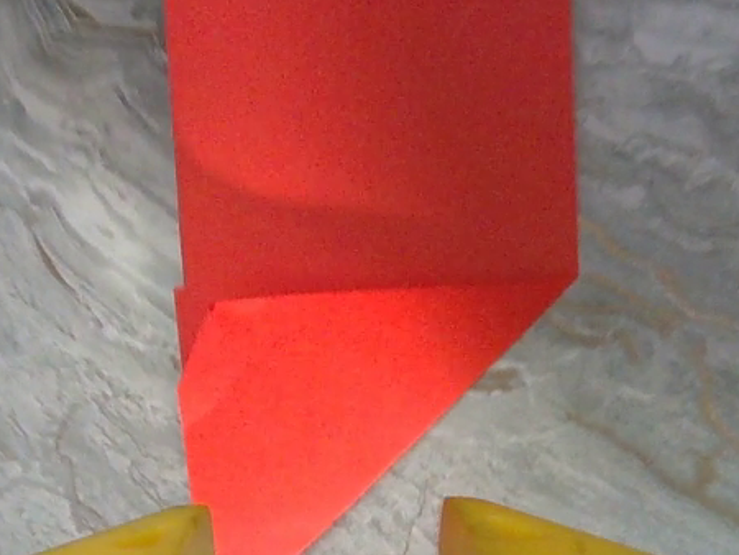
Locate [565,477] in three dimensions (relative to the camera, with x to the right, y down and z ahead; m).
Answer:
(0.046, 0.047, 0.152)

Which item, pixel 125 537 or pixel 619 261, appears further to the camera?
pixel 619 261

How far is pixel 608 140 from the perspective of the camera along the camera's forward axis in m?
0.154

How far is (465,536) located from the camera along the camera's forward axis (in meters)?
0.079

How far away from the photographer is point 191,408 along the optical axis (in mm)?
167

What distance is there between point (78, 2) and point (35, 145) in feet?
0.159

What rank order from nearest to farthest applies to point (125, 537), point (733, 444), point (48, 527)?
1. point (125, 537)
2. point (733, 444)
3. point (48, 527)

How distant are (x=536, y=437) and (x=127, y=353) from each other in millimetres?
119

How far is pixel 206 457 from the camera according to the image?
0.167 m

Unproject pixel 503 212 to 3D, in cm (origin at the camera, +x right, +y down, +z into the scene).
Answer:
(3.2, -1.5, 15.5)

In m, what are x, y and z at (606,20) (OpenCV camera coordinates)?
(0.055, -0.060, 0.155)

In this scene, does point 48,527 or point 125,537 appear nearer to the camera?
point 125,537

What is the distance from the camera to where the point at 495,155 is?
0.156 m

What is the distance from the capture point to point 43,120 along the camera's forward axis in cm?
20.4

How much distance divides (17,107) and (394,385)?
0.158 m

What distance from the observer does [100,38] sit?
0.651 ft

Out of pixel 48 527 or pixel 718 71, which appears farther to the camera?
pixel 48 527

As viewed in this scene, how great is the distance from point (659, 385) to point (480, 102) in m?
0.077

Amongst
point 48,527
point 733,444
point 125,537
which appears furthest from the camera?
point 48,527

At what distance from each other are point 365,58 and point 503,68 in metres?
0.033

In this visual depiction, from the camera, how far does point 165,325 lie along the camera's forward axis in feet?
0.610

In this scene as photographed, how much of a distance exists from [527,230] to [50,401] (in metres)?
0.154

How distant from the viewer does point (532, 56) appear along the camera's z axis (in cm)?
15.5
